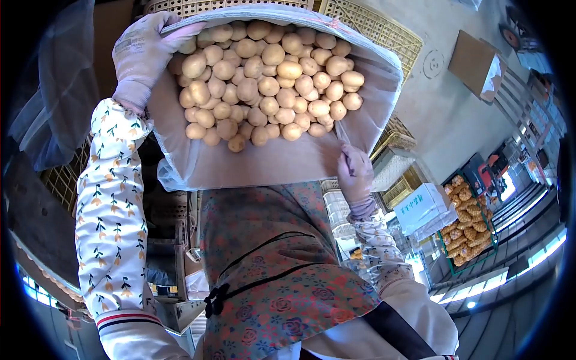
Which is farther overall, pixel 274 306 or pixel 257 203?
pixel 257 203

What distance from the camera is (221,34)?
22.5 cm

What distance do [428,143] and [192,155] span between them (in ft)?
8.424

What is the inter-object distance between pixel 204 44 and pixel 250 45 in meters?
0.092

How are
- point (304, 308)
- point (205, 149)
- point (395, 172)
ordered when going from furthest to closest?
1. point (395, 172)
2. point (205, 149)
3. point (304, 308)

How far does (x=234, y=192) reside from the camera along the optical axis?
465 mm

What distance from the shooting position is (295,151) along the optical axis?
0.477 m

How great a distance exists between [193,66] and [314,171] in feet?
1.145

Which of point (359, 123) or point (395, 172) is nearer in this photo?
point (359, 123)

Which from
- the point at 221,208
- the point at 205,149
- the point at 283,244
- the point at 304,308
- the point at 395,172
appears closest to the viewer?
the point at 304,308

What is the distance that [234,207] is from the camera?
455 mm

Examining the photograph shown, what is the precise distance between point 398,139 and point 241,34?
45.58 inches

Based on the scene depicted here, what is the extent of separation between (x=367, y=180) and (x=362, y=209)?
6.6cm

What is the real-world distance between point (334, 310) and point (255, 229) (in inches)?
10.25

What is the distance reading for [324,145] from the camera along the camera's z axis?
0.499m

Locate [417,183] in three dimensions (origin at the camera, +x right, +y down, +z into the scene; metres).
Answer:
(1.357, 0.031, 1.626)

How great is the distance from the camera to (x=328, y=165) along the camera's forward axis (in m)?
0.456

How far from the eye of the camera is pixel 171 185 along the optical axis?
1.175 feet

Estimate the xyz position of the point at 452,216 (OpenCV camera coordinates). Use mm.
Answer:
(1703, 376, 1342)

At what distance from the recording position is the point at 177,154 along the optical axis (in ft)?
1.014

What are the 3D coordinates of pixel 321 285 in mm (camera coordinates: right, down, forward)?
(38, 124, 192)

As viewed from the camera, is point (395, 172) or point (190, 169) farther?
point (395, 172)

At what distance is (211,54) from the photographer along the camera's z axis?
274mm
